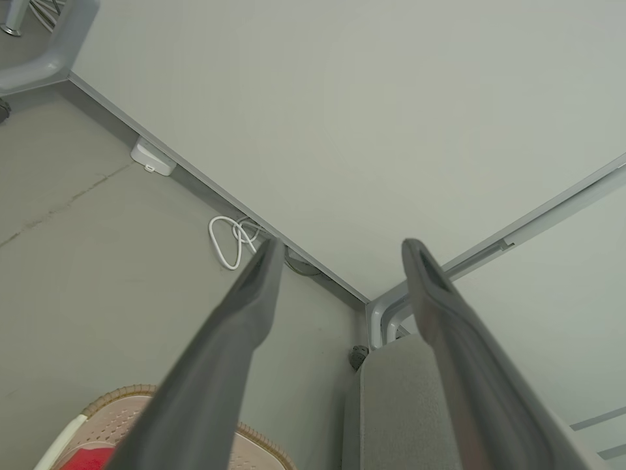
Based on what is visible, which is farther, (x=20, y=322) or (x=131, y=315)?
(x=131, y=315)

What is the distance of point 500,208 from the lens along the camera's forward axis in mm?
724

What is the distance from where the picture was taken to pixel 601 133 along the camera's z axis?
1.922ft

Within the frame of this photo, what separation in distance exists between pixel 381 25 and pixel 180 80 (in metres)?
0.41

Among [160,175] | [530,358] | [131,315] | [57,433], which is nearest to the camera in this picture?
[57,433]

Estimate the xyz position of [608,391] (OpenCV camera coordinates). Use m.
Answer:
(1.142, 0.614, 1.078)

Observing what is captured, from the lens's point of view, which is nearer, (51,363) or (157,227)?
(51,363)

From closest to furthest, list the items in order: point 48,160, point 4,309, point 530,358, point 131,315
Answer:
point 4,309 → point 131,315 → point 48,160 → point 530,358

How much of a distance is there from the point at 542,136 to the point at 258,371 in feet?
2.53

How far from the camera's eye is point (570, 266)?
30.78 inches

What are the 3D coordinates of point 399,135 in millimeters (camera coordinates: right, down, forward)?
(185, -214, 658)

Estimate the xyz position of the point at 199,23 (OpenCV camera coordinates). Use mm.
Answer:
(-209, -389, 593)

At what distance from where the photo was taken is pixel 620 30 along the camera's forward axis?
477mm

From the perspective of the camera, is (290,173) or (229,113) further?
(290,173)

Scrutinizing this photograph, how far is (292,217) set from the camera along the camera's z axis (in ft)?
2.69

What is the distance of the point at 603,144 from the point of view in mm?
597

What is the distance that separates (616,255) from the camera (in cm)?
73.8

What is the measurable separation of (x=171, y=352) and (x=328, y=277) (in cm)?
53.5

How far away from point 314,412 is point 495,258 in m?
0.59

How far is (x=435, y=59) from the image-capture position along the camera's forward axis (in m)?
0.56

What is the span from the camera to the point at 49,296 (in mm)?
510

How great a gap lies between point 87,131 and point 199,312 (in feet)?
1.51

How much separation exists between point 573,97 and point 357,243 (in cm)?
57.5
